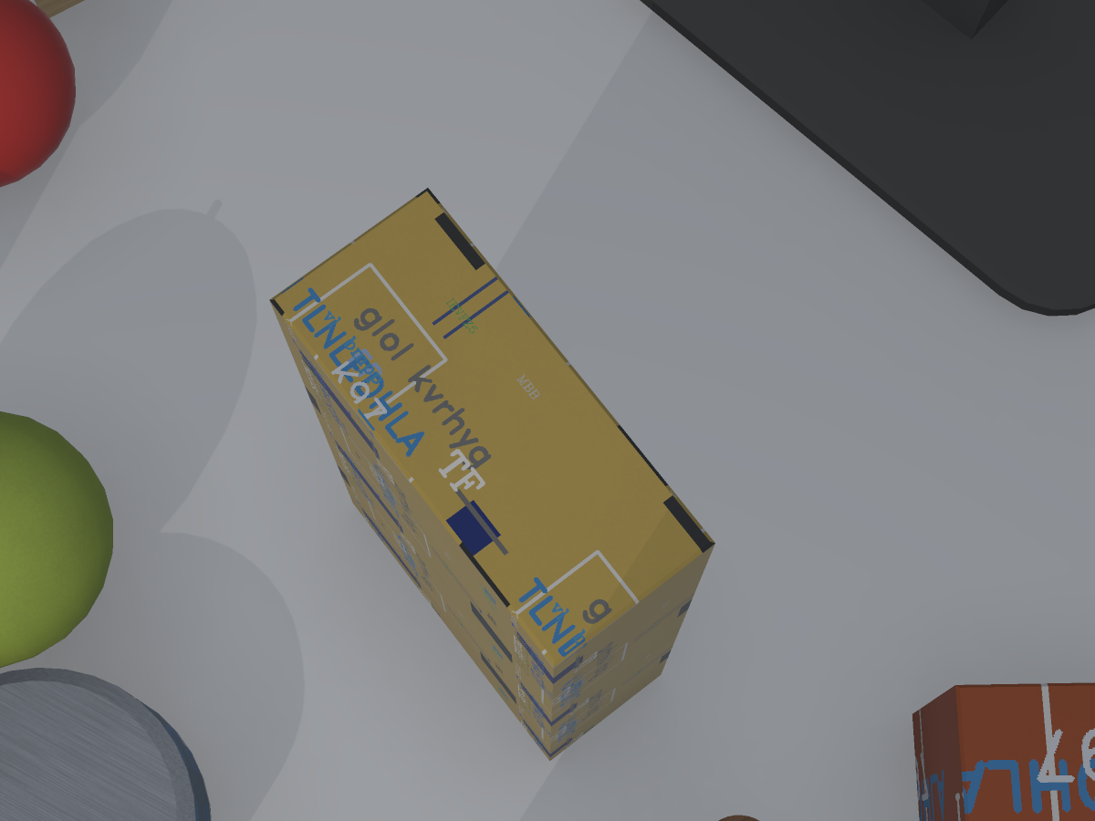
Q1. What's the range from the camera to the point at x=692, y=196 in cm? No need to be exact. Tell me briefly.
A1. Estimated at 60 centimeters.

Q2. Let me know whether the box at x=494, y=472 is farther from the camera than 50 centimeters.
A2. No

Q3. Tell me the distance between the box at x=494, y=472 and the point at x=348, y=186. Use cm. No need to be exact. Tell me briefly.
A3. Straight line: 23 centimeters.

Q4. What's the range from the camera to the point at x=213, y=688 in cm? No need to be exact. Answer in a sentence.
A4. The point at x=213, y=688 sits about 56 centimeters away.

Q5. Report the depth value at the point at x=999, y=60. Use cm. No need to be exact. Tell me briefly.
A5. Looks like 60 centimeters.

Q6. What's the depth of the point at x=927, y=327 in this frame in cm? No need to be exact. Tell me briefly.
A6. Approximately 59 centimeters.

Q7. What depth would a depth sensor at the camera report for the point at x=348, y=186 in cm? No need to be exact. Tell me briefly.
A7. Maybe 60 centimeters.

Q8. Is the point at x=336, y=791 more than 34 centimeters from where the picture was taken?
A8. Yes

